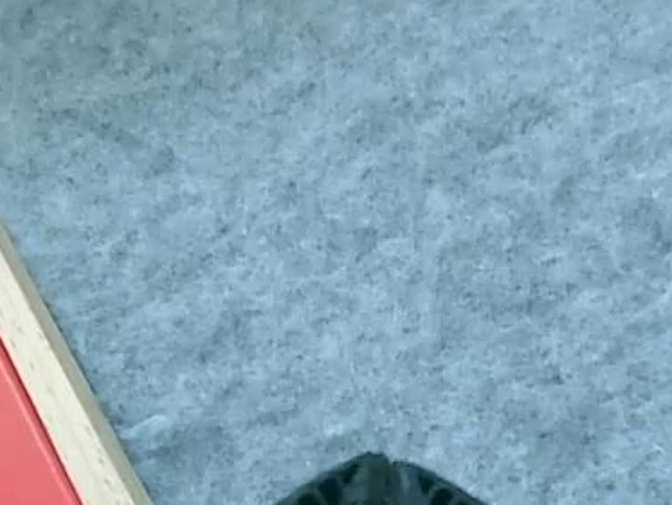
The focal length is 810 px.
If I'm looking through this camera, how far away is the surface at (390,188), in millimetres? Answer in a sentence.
In this image, the depth of the surface at (390,188) is roughly 192mm.

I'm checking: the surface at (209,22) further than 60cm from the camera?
No

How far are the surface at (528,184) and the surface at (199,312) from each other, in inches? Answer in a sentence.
A straight line from the surface at (528,184) to the surface at (199,312) would be 3.2in long.

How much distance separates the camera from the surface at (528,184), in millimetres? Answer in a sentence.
The surface at (528,184) has a depth from the camera of 180mm.

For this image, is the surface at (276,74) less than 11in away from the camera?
Yes

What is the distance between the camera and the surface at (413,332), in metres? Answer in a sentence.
The surface at (413,332) has a depth from the camera of 0.174m.

